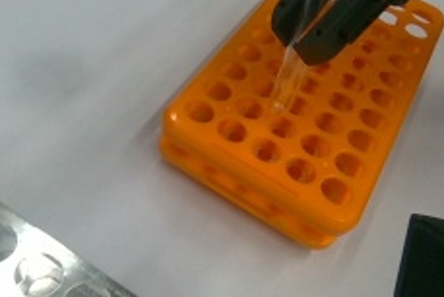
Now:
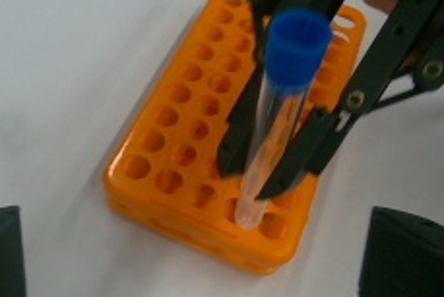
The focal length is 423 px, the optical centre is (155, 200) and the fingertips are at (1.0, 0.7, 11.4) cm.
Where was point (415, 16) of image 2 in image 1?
out of view
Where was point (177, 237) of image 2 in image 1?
[229, 196]
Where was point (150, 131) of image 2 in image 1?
[217, 81]
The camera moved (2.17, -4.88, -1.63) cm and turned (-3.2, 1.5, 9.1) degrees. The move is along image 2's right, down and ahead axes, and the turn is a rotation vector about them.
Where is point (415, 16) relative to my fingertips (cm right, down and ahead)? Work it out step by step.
Same point in image 1: out of view, so can't triangulate
Estimated depth ≈ 12.6 cm
Right of the camera ≈ 7.9 cm
Down from the camera ≈ -5.5 cm
Offset = (right, down, depth) − fingertips = (7.9, -5.5, 12.6) − (1.0, 0.7, 11.4) = (6.9, -6.2, 1.2) cm
Between the fingers? no
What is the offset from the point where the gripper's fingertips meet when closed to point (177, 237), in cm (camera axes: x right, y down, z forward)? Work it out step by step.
Same point in image 1: (229, 196)
Lens distortion: small
With the camera's turn undone = (229, 196) rotated by (3.2, -1.5, -9.1) degrees = (214, 162)
Shift in y = 162 − 237 = -75 px
Pixels from centre = 162 − 200 = -38 px
Depth = (focal length × move down − pixels from centre × move ahead) ÷ shift = (423 × (-4.88) − (-38) × (-1.63)) ÷ (-75) = (-2064.24 − 61.94) ÷ (-75) = -2126.18 ÷ (-75) = 28.3 cm
Right of the camera = (x − centre x) × depth ÷ focal length = (177 − 155) × 28.3 ÷ 423 = 1.5 cm
Down from the camera = (y − centre y) × depth ÷ focal length = (237 − 200) × 28.3 ÷ 423 = 2.5 cm
Offset = (right, down, depth) − fingertips = (1.5, 2.5, 28.3) − (1.0, 0.7, 11.4) = (0.5, 1.8, 16.9) cm
Between the fingers? no
